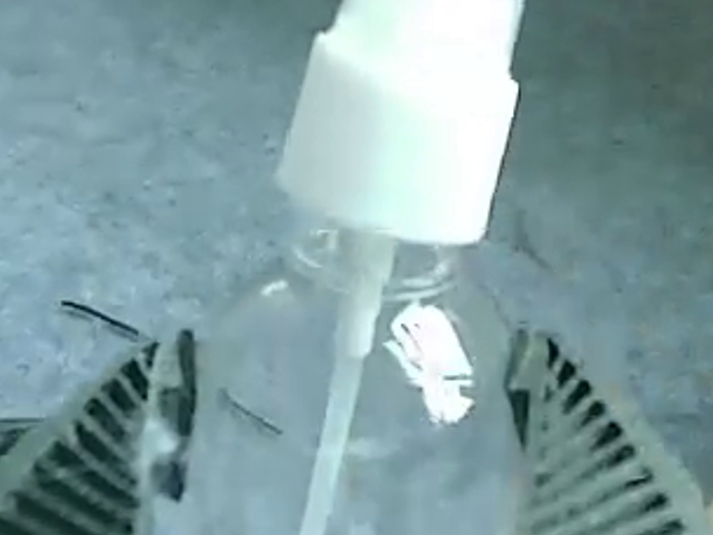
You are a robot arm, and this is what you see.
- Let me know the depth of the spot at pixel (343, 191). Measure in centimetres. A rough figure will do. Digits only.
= 11
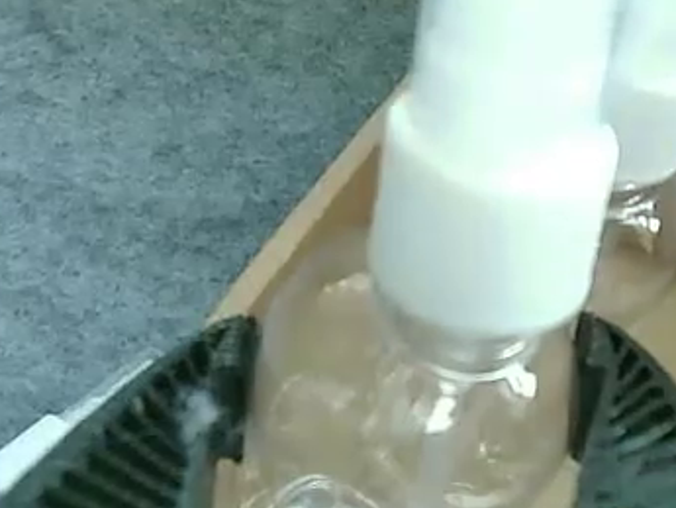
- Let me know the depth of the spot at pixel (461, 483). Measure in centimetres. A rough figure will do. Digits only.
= 11
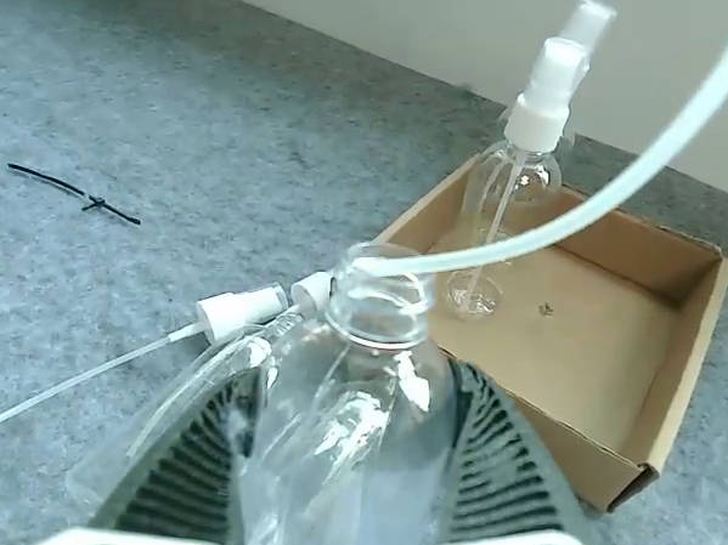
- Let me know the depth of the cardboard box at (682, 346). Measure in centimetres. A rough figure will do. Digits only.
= 26
